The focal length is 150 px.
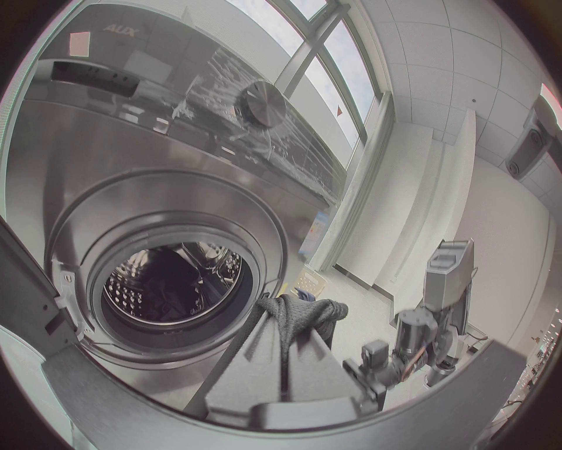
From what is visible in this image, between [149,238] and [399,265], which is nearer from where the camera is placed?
[149,238]

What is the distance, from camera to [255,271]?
29.1 cm

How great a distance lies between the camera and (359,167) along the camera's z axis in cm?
180.4

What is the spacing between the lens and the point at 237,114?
140mm

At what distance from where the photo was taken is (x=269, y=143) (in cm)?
18.1

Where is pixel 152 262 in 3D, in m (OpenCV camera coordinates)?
(-0.427, 0.125, 0.401)

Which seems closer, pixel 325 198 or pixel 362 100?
pixel 325 198

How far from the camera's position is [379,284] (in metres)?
2.20

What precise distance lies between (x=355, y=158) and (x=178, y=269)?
90.81 inches

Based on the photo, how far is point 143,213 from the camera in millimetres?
134

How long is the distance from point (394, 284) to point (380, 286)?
23.6 centimetres

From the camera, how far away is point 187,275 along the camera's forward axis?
0.50 meters

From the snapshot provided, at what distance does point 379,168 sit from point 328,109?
1462 millimetres

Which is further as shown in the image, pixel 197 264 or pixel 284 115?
pixel 197 264

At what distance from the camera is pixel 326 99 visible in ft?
3.96

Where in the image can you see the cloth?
(299, 313)

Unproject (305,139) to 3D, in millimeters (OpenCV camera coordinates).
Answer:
(39, -138, 226)

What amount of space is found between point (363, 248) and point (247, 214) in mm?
2479
